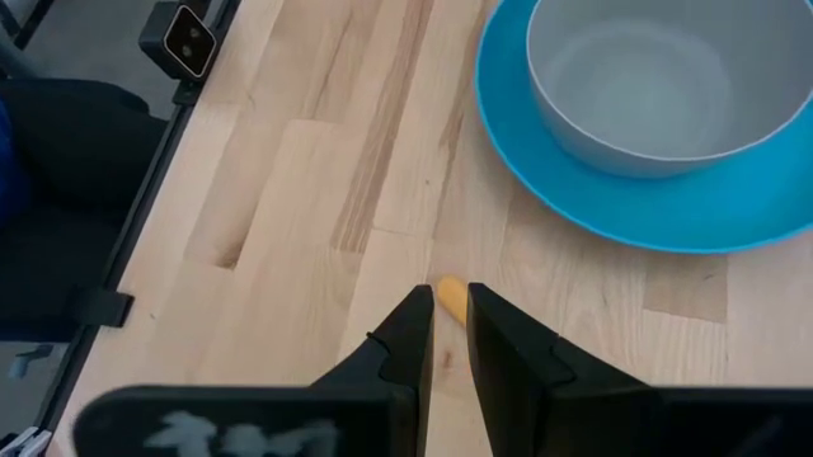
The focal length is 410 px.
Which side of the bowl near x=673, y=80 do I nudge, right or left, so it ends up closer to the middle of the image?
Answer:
Right.
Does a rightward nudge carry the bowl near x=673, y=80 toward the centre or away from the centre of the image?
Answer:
Away from the centre.
